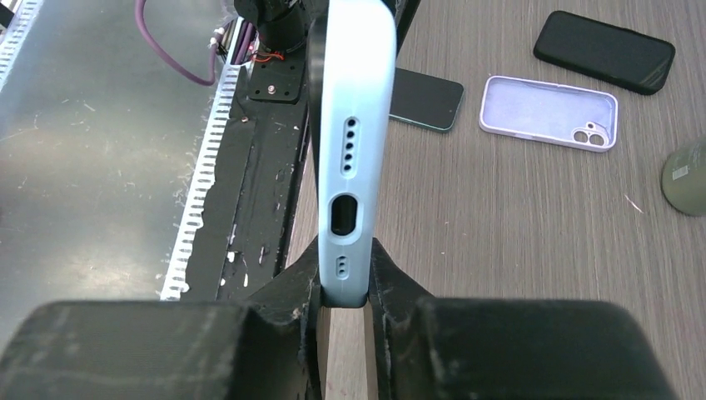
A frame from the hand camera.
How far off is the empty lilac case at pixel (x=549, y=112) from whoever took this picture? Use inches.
Depth: 17in.
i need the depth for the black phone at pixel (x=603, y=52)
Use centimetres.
Close to 44cm.
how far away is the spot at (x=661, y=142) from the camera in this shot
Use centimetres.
Close to 41cm.
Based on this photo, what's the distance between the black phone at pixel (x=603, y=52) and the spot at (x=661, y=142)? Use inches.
Around 5in, point to point.
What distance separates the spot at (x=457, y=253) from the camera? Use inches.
15in.
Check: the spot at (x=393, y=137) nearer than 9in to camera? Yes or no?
no
